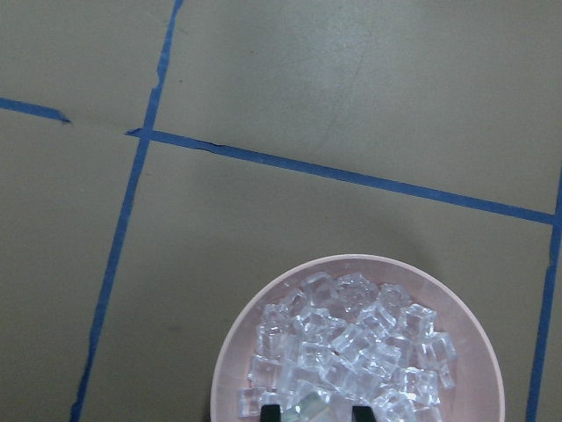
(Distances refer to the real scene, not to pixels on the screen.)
The distance from point x=198, y=117 to point x=140, y=99 is 5.9 cm.
The estimated depth of point x=89, y=355 from the camera is 36.9 cm.
Point x=140, y=99 has a depth from the camera of 39.4 cm.
The distance of point x=253, y=260 from point x=89, y=355 is about 17.2 cm.
Point x=189, y=345 lies at roughly 37.2 cm from the camera.
